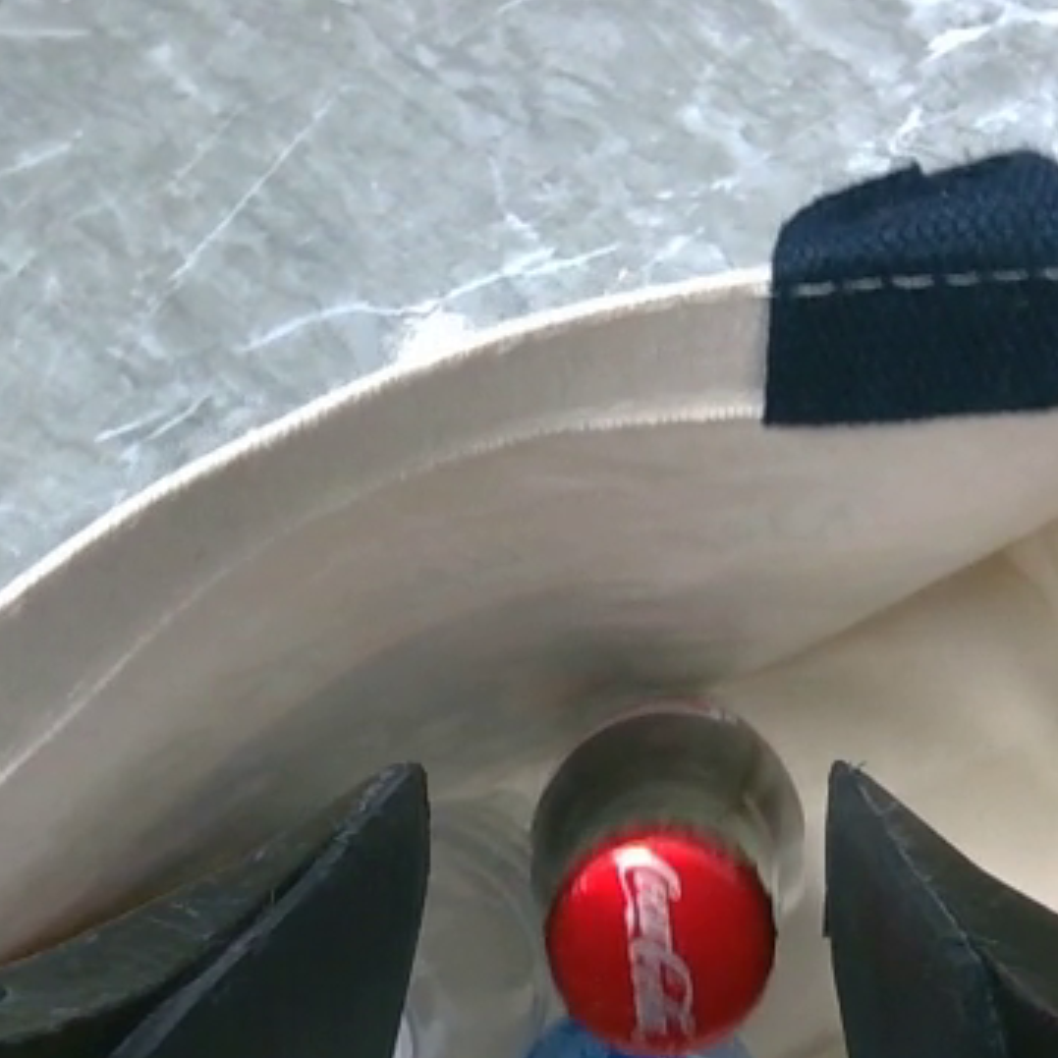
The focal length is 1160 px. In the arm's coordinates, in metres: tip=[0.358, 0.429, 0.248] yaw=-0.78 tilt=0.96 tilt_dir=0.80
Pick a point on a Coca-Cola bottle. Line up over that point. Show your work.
Coca-Cola bottle: pixel (670, 817)
Where the gripper would land: (620, 791)
Gap right in the image ≈ 0.007 m
Gap up in the image ≈ -0.003 m
Image right, in the arm's axes = (cos(yaw), sin(yaw)) = (cos(-0.78), sin(-0.78)) = (0.711, -0.703)
Image up, in the arm's axes = (-sin(yaw), cos(yaw)) = (0.703, 0.711)
Move = gap right × image right + gap up × image up = 0.007 × (0.711, -0.703) + (-0.003) × (0.703, 0.711) = (0.003, -0.007) m
New position = tip + move = (0.358, 0.429) + (0.003, -0.007) = (0.361, 0.422) m
Distance to move = √(0.003² + (-0.007)²) = 0.008 m
Lined up before the move (within 0.02 m)? 0.008 < 0.02, so yes
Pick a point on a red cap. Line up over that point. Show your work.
Red cap: pixel (661, 920)
Where the gripper would land: (620, 791)
Gap right in the image ≈ 0.006 m
Gap up in the image ≈ -0.014 m
Image right, in the arm's axes = (cos(yaw), sin(yaw)) = (cos(-0.78), sin(-0.78)) = (0.711, -0.703)
Image up, in the arm's axes = (-sin(yaw), cos(yaw)) = (0.703, 0.711)
Move = gap right × image right + gap up × image up = 0.006 × (0.711, -0.703) + (-0.014) × (0.703, 0.711) = (-0.006, -0.014) m
New position = tip + move = (0.358, 0.429) + (-0.006, -0.014) = (0.352, 0.415) m
Distance to move = √((-0.006)² + (-0.014)²) = 0.015 m
Lined up before the move (within 0.02 m)? 0.015 < 0.02, so yes
